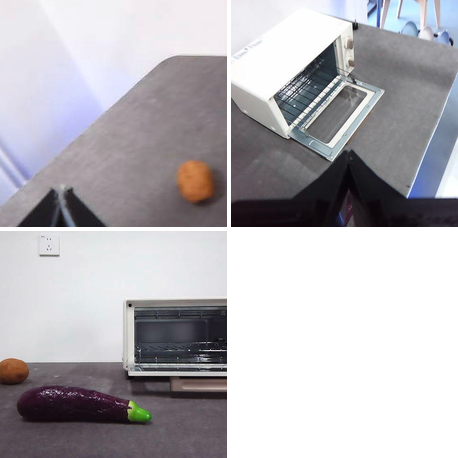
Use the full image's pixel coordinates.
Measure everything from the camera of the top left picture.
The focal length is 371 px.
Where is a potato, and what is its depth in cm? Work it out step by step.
Pixel: (195, 180)
Endpoints: (196, 160), (196, 204)
Size in pixels = 204 - 160 = 44 px
True size ≈ 7.7 cm
Depth = focal length * true size / size in pixels = 371 * 7.7 / 44 = 64.9 cm
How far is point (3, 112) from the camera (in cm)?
159.6
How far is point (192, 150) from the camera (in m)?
0.77
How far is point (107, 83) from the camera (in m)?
1.56
